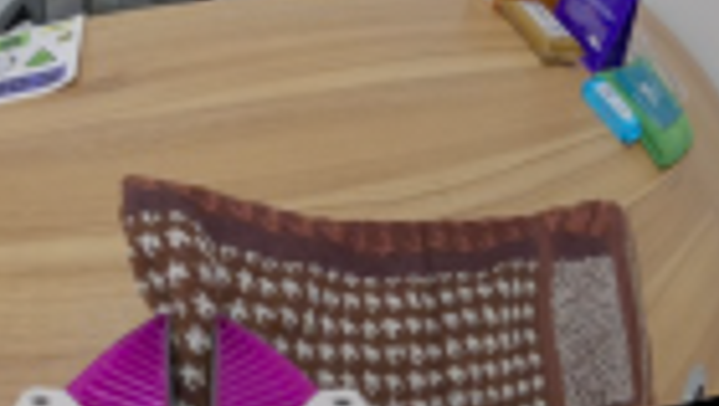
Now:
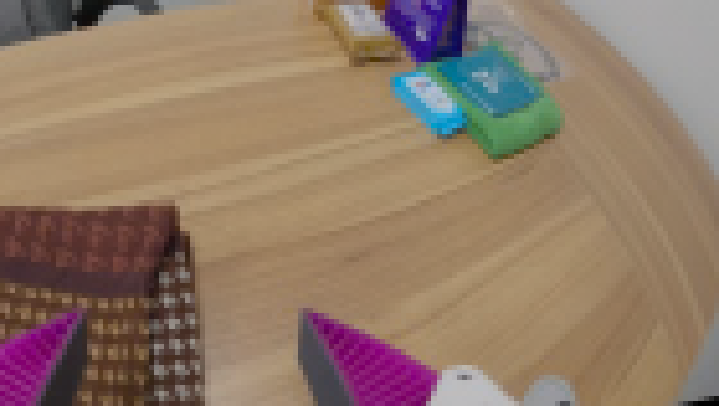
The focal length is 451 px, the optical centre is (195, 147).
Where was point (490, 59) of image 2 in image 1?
[644, 73]
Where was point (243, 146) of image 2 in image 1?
[482, 140]
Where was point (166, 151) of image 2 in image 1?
[409, 139]
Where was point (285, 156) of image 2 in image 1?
[521, 154]
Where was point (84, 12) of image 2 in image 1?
out of view
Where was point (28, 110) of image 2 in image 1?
[220, 79]
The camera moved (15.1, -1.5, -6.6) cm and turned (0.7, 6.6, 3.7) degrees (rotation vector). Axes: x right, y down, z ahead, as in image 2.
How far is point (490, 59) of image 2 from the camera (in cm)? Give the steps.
In image 1: (644, 73)
Lens distortion: too large to triangulate
Depth by eye ≈ 44.2 cm
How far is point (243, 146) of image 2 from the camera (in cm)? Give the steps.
In image 1: (482, 140)
Lens distortion: too large to triangulate
Depth by eye ≈ 40.2 cm
